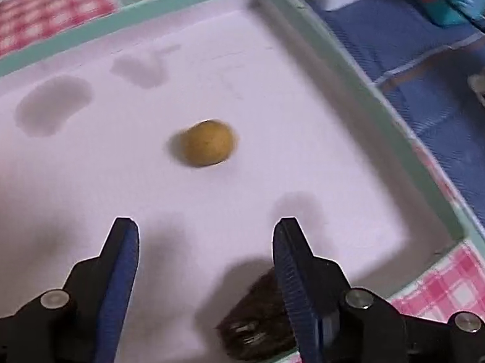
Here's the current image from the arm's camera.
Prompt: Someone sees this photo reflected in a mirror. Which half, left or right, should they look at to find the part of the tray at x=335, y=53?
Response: left

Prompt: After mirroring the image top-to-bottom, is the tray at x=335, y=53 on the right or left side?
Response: right

